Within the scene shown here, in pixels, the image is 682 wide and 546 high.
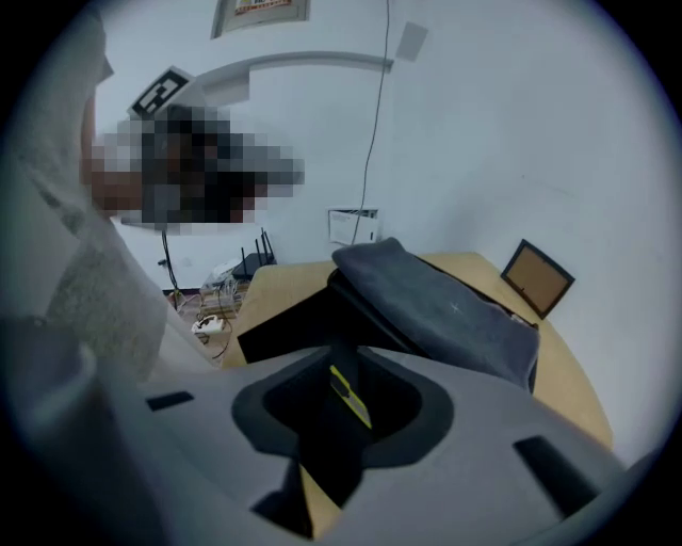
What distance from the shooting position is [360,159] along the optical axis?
714mm

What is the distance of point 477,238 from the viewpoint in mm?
387

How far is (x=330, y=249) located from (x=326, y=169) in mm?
465

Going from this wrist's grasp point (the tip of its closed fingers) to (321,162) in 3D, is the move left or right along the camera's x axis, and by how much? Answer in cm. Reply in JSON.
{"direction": "left", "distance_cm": 9.8}

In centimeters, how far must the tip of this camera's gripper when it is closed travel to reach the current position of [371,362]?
3.3

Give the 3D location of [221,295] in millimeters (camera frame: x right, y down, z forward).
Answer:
(-753, 166, 855)

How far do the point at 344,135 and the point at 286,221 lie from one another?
21.60 inches

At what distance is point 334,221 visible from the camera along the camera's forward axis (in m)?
0.883

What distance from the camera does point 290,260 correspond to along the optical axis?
1.033 meters

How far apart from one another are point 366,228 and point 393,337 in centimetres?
73.5

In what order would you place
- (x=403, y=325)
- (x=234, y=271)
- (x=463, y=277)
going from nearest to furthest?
(x=403, y=325) → (x=463, y=277) → (x=234, y=271)

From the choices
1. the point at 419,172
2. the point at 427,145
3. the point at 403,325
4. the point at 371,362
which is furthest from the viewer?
the point at 419,172

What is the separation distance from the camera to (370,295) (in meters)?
0.165

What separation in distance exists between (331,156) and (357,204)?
28.6 centimetres

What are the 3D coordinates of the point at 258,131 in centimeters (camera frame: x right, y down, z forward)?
(-40.5, -66.5, 58.2)

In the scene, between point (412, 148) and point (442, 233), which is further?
point (412, 148)

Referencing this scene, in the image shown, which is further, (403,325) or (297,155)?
(297,155)

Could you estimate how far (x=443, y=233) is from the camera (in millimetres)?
531

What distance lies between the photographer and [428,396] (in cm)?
4.8

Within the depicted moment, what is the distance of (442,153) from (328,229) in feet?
2.234

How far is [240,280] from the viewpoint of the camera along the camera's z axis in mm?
848

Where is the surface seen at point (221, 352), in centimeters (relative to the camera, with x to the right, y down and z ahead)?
(-77.3, 53.1, 81.5)

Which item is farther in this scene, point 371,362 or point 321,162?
point 321,162

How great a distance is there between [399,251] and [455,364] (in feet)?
0.535

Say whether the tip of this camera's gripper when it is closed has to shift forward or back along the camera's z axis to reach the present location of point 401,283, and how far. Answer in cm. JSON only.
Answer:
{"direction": "forward", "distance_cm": 6.9}

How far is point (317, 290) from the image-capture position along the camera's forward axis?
0.280 metres

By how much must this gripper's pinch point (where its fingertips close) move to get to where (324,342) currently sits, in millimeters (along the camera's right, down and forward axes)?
(-16, 41, 88)
